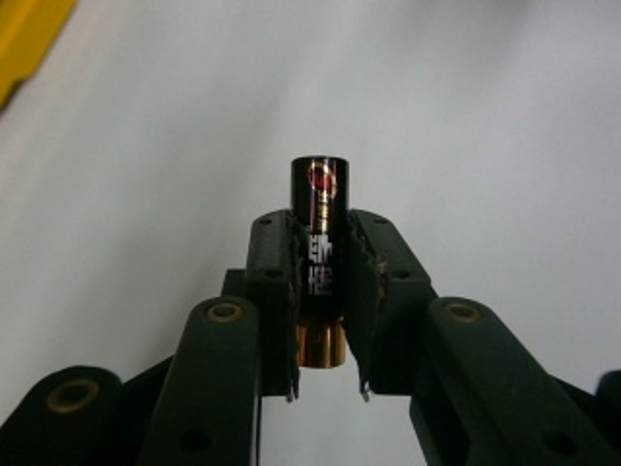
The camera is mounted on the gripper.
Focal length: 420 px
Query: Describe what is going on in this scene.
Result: A black two-fingered gripper is holding a small cylindrical battery between its jaws. The background is a plain, pale grey-white surface. Part of a yellow object shows in the top left corner.
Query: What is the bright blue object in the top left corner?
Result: It's yellow, not blue; only part of it shows.
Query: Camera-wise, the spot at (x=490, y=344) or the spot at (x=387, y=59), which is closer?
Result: The spot at (x=490, y=344)
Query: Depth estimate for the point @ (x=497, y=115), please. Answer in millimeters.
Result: 213 millimeters
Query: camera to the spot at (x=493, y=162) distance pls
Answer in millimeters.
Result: 207 millimeters
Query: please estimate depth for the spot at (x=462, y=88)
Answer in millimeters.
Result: 216 millimeters
